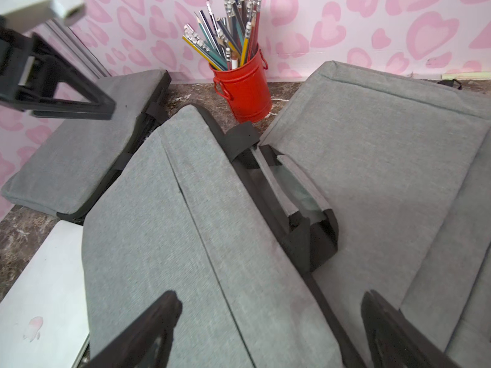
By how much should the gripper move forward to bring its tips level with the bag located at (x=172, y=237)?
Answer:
~4.8 inches
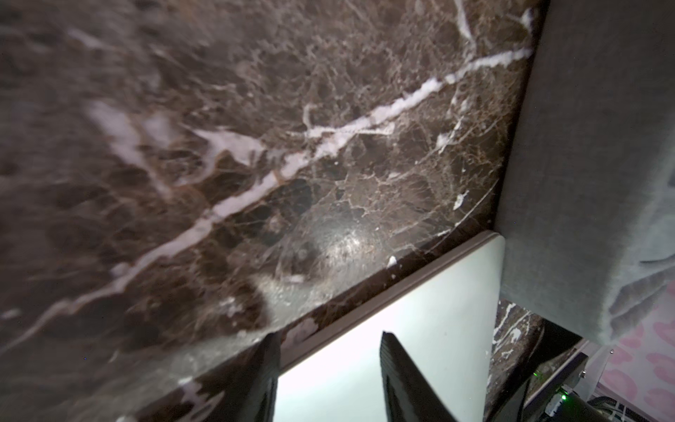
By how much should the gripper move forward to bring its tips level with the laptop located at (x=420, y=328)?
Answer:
~1.4 inches
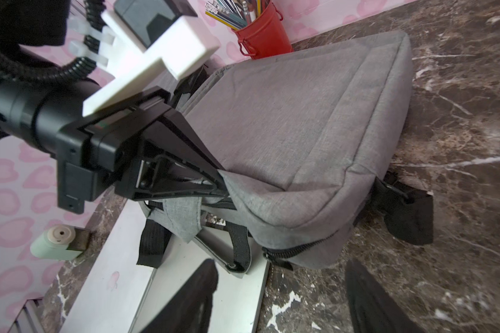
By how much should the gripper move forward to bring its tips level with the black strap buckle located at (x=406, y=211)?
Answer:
~2.2 inches
